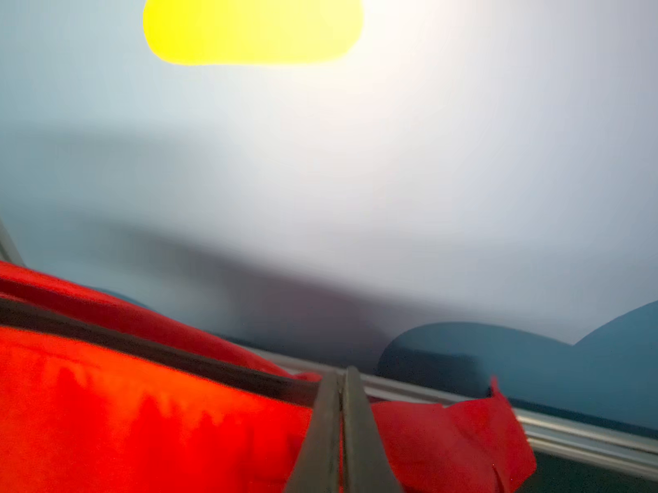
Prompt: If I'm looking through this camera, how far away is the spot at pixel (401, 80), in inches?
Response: Estimated at 10.3 in.

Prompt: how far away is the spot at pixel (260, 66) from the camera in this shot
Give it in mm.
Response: It's about 290 mm away.

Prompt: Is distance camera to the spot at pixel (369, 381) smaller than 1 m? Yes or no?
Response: yes

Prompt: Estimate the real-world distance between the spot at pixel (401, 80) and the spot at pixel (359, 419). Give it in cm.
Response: Best guess: 27.9 cm.

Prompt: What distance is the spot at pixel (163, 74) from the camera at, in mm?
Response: The spot at pixel (163, 74) sits about 326 mm away.

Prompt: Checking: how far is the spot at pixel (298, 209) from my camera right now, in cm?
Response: The camera is 36.3 cm from the spot at pixel (298, 209).

